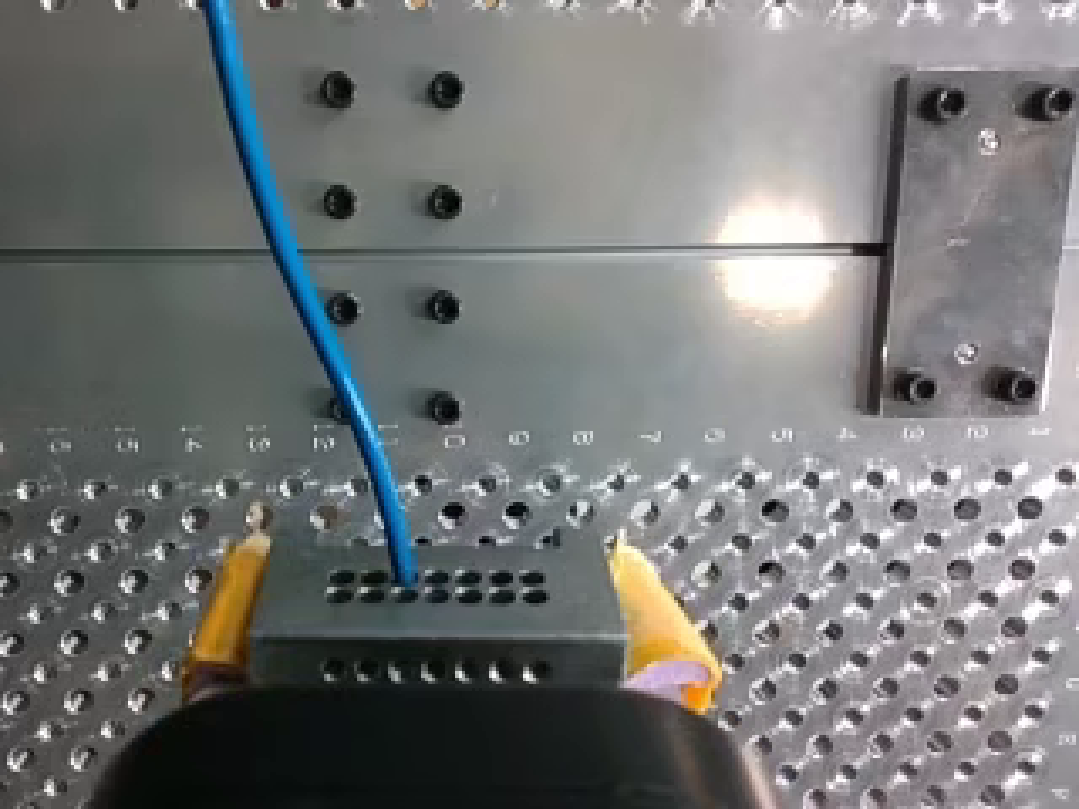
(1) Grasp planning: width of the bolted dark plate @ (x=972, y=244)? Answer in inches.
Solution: About 2 inches.
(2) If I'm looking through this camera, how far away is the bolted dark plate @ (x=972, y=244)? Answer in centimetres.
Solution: About 30 centimetres.
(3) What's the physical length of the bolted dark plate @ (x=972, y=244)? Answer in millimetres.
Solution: About 99 millimetres.
